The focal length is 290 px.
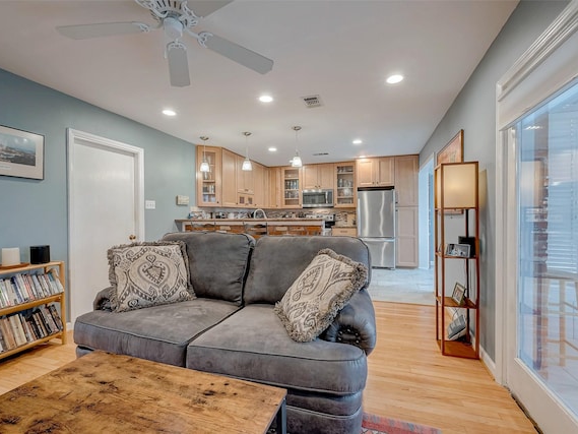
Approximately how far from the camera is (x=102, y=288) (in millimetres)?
3326

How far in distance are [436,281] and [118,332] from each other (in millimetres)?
2806

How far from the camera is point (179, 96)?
9.52 feet

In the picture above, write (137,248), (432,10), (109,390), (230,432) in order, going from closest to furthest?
(230,432) < (109,390) < (432,10) < (137,248)

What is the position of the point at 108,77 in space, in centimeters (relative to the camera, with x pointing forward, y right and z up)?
(252, -159, 122)

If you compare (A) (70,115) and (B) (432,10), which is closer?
(B) (432,10)

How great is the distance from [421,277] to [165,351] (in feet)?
15.2

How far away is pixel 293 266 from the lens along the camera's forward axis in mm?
2008

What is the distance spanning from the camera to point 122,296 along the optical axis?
1.89 m

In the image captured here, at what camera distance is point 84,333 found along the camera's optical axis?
5.74 ft

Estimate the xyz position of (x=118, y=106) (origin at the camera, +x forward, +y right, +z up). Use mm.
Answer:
(3158, -1878, 1219)

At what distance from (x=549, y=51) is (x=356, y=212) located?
492cm

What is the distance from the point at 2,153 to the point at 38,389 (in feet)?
7.42

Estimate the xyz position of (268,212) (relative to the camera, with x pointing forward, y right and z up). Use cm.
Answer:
(704, -49, 10)

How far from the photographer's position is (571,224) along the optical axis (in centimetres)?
137

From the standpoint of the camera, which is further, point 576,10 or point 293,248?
point 293,248

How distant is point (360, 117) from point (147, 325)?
10.4ft

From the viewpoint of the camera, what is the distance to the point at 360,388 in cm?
132

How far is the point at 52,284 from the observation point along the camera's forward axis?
254cm

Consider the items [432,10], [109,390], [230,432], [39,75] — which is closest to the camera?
[230,432]

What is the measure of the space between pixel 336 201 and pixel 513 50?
15.3ft

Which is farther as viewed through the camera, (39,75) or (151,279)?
(39,75)

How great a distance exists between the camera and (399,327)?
2873 mm
